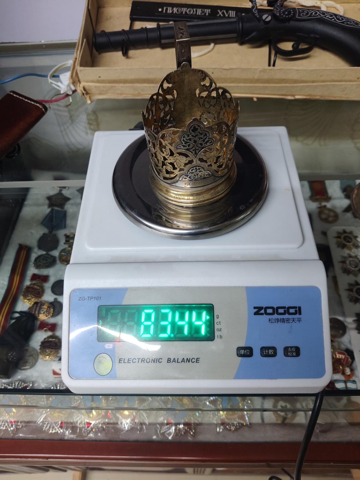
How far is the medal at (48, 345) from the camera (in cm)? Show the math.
Edges: (52, 334), (52, 360)
Actual span ≈ 4.0 cm
Span in pixels = 360 - 334 = 26 px
Focal length ≈ 360 px
Distance = focal length × actual span / span in pixels = 360 × 4.0 / 26 = 55.4 cm
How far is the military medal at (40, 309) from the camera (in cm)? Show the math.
Edges: (28, 310), (53, 310)
Actual span ≈ 4.1 cm
Span in pixels = 53 - 28 = 25 px
Distance = focal length × actual span / span in pixels = 360 × 4.1 / 25 = 59.0 cm
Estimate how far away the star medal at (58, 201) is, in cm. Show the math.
Edges: (46, 199), (70, 199)
Actual span ≈ 4.6 cm
Span in pixels = 70 - 46 = 24 px
Distance = focal length × actual span / span in pixels = 360 × 4.6 / 24 = 69.0 cm
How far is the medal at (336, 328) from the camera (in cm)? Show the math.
Edges: (333, 317), (333, 339)
Actual span ≈ 3.4 cm
Span in pixels = 339 - 317 = 22 px
Distance = focal length × actual span / span in pixels = 360 × 3.4 / 22 = 55.6 cm
